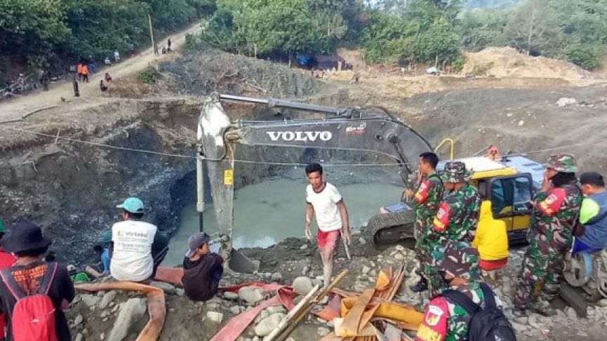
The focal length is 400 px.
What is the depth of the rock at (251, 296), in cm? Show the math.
Endpoints: (238, 295), (264, 295)
Actual size ≈ 31.4 cm
Size in pixels = 264 − 238 = 26 px
Depth = focal length × actual size ÷ size in pixels = 400 × 31.4 ÷ 26 = 483.1 cm
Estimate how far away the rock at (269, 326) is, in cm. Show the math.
Endpoints: (255, 335), (282, 312)
Actual size ≈ 35.6 cm
Size in pixels = √((282 − 255)² + (335 − 312)²) = 35 px
Depth = focal length × actual size ÷ size in pixels = 400 × 35.6 ÷ 35 = 406.9 cm
